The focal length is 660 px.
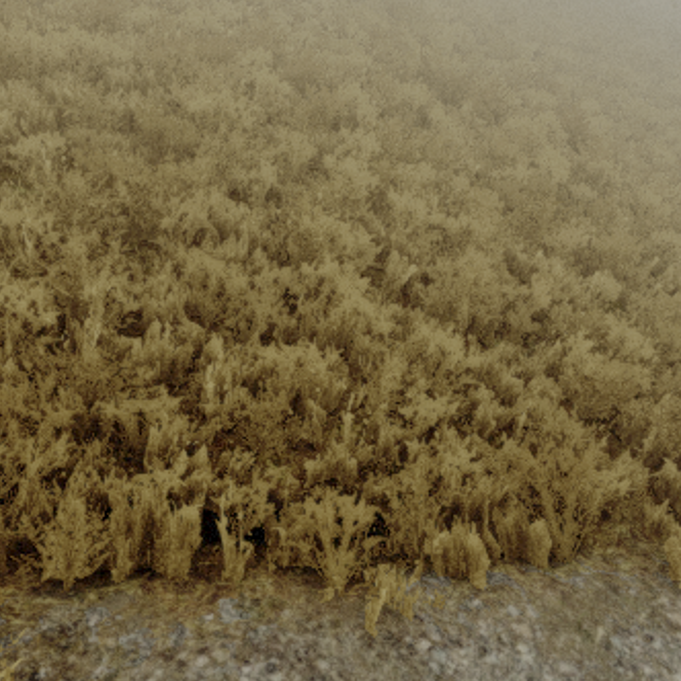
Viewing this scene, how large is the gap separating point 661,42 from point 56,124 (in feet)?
84.6

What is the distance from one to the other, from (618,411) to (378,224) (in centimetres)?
295

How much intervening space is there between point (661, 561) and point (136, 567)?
323cm

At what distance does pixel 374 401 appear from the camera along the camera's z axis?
186 inches

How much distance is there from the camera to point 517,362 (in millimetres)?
5806

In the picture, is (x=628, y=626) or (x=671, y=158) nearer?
(x=628, y=626)

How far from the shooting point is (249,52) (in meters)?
8.95

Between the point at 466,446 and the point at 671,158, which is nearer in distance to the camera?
the point at 466,446

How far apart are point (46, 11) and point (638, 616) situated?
947 centimetres

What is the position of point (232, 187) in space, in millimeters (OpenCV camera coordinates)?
(-1028, -1544, 6829)

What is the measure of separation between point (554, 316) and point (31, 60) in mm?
5831

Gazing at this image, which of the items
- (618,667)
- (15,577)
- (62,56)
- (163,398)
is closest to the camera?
(618,667)

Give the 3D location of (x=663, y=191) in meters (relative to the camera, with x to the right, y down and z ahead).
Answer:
(4.87, -2.23, 9.24)

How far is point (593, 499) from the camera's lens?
4151 mm

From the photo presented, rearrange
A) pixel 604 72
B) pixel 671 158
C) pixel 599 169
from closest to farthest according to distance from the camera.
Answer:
pixel 599 169, pixel 671 158, pixel 604 72

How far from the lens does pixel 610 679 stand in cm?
308

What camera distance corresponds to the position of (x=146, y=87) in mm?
7873

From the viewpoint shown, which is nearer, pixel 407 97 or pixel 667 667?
pixel 667 667

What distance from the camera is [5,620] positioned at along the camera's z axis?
2983mm

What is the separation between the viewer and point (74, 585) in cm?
332

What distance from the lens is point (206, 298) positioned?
5.07 m

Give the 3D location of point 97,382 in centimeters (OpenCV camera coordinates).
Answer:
(-144, 25, 425)

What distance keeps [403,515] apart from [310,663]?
1159 millimetres
